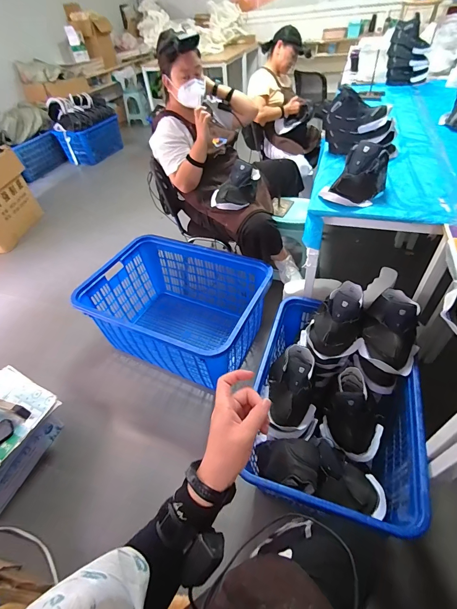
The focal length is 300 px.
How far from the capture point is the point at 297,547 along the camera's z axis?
654 millimetres

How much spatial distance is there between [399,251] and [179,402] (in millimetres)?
1791

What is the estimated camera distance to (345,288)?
1.123 m

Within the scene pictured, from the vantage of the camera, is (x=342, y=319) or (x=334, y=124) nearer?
(x=342, y=319)

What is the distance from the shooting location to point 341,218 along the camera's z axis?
1.064m

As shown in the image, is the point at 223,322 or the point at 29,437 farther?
the point at 223,322

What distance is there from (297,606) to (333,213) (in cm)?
104.1

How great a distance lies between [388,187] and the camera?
1109mm

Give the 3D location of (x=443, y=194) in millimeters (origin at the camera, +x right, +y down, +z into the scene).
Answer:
(761, -390, 1053)

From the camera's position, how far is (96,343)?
5.838ft

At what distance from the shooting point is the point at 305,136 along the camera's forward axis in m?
2.179

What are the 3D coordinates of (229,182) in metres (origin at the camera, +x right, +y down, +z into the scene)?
(0.006, -0.577, 1.404)

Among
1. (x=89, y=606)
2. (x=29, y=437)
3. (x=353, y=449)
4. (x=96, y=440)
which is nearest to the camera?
(x=89, y=606)

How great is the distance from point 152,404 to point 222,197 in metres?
1.036

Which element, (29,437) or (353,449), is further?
(29,437)

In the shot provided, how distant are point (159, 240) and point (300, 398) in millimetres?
1177

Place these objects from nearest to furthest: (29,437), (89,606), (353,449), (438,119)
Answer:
(89,606) → (353,449) → (29,437) → (438,119)

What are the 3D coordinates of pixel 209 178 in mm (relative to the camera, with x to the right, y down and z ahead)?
(-93, -629, 1489)

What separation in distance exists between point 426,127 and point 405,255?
0.842 metres

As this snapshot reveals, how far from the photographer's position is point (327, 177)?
119.1cm

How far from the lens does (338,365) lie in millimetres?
1122

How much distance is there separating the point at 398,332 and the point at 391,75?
87.17 inches

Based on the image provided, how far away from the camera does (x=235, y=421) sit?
39.6cm
